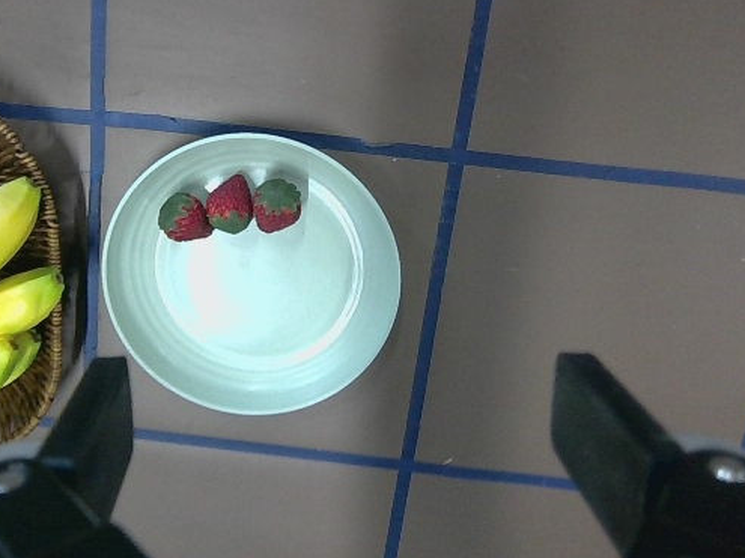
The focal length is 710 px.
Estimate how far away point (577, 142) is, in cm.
45.2
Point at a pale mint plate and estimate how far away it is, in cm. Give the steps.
Location: (253, 322)
Opposite edges: (103, 274), (399, 274)
Size in the image = 399 − 103 = 296 px
Real size ≈ 19.6 cm
Depth = focal length × real size / size in the image = 710 × 19.6 / 296 = 47.0 cm
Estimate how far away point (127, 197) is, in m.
0.449
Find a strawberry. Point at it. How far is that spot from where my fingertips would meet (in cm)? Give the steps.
Where the fingertips would meet: at (341, 367), depth ≈ 15.9 cm
Strawberry: at (229, 202), depth ≈ 44.1 cm
Forward = object depth − fingertip depth = 44.1 − 15.9 = 28.2 cm
Right of the fingertips ≈ -4.9 cm
Down from the fingertips ≈ -3.5 cm
Total distance = √(forward² + right² + down²) = √(28.2² + (-4.9)² + (-3.5)²) = 28.8 cm
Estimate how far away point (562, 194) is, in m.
0.461
